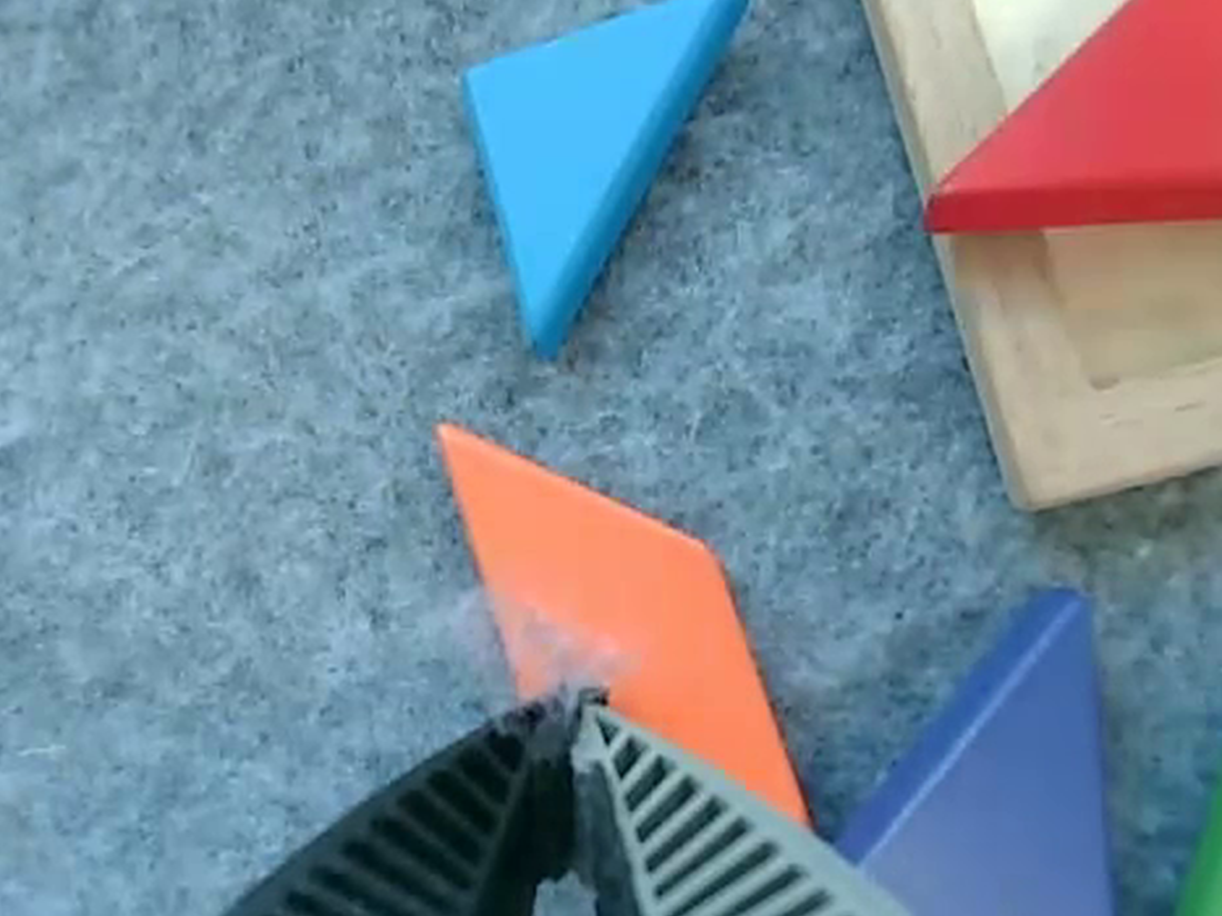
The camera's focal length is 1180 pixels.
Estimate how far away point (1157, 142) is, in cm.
11.4
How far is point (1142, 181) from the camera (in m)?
0.115
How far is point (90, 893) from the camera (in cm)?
14.4
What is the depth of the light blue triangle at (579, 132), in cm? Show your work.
True size ~ 2.5 cm
Edge pixels: (468, 71), (654, 174)
Size in pixels = sqrt((654 - 468)**2 + (174 - 71)**2) = 213 px
Depth = focal length * true size / size in pixels = 1180 * 2.5 / 213 = 13.8 cm
